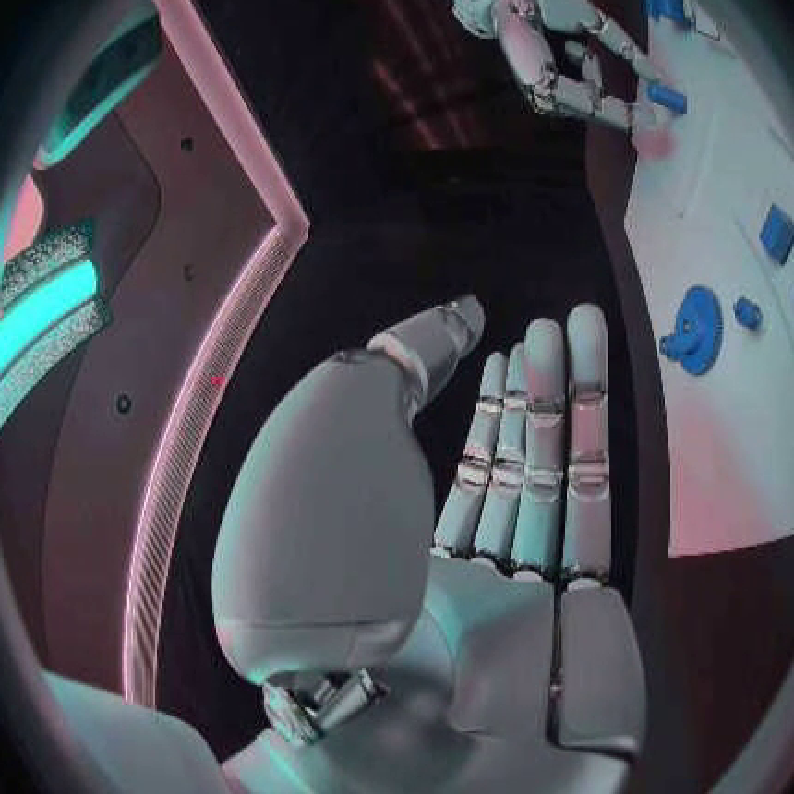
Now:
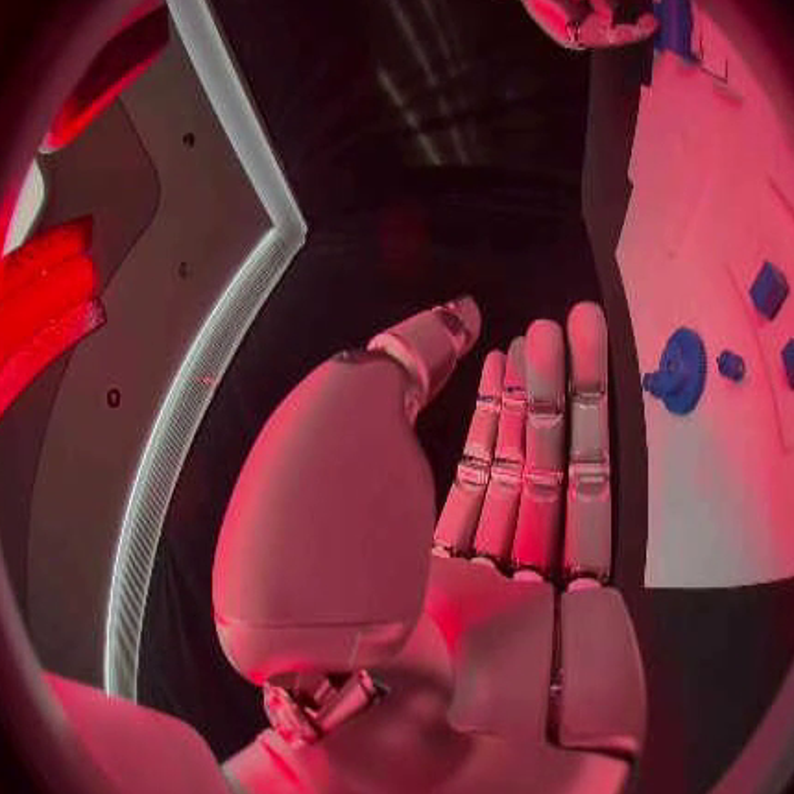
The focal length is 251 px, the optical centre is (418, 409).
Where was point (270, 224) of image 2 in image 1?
[272, 222]
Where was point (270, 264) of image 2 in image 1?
[274, 262]
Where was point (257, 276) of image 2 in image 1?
[261, 274]
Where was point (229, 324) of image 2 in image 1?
[236, 324]
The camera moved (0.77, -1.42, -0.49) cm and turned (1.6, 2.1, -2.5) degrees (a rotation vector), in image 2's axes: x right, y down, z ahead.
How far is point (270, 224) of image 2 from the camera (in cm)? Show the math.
Match in image 1: (272, 222)
Lens distortion: too large to triangulate
Depth ≈ 136.7 cm
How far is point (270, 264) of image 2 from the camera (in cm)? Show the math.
Match in image 1: (274, 262)
Lens distortion: too large to triangulate
Depth ≈ 137.9 cm
